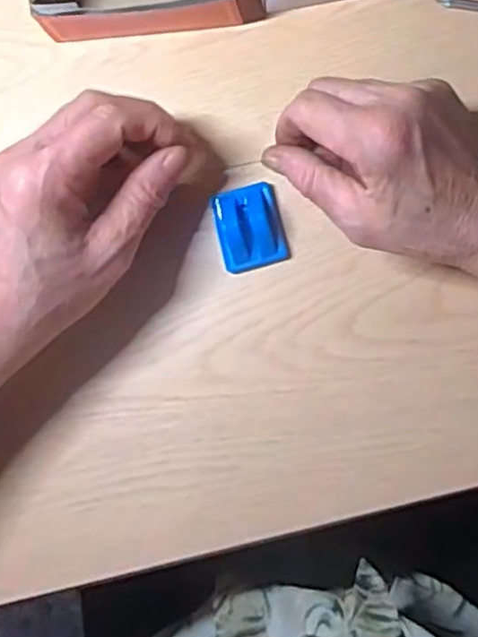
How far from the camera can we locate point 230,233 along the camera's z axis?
1.256ft

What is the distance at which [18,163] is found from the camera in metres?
0.330

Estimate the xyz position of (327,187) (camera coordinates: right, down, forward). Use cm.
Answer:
(4.4, -6.5, 33.4)

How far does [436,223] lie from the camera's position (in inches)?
12.15

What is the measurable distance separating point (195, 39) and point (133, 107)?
0.080 m

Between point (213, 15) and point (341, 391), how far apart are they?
8.77 inches

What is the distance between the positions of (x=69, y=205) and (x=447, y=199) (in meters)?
0.173

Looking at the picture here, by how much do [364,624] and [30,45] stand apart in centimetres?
37.6

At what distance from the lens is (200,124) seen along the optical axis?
40.0 cm

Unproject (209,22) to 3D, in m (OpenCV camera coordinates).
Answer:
(-0.018, -0.172, 0.388)

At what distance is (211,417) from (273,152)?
5.69 inches

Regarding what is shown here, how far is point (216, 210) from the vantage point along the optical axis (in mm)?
388

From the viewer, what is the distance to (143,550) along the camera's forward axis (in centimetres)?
39.6

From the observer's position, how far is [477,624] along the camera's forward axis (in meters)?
0.454

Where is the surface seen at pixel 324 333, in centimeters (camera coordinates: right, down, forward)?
(4.8, 0.6, 38.6)

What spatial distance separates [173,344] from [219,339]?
0.025 metres

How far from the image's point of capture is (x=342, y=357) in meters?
0.384

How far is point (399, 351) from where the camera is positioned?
379mm
